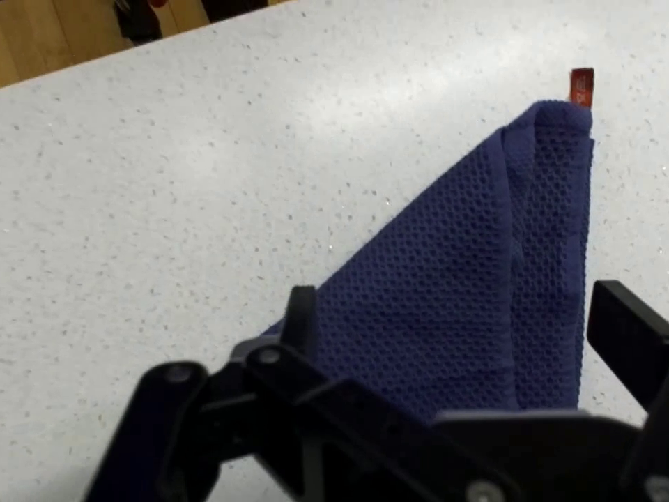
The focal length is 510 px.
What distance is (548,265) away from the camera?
0.813 ft

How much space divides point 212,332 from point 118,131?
0.122 m

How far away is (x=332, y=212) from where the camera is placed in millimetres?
295

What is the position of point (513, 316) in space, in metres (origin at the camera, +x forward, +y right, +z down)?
(0.250, 0.089, 0.032)

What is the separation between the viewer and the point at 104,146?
0.286m

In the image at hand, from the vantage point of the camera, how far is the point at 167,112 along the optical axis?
11.37 inches

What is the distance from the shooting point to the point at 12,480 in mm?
278

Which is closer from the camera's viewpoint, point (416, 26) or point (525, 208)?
point (525, 208)

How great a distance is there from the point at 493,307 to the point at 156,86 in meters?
0.217

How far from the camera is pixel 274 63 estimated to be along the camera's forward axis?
11.57 inches

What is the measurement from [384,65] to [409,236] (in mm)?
113

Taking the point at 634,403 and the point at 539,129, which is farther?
the point at 634,403

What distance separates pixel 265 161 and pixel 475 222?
12.3 centimetres

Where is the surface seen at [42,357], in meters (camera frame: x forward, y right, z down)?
(0.279, -0.155, 0.057)

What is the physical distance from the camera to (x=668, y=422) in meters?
0.082

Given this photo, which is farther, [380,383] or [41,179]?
[41,179]

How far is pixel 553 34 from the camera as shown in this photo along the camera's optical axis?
0.306 meters
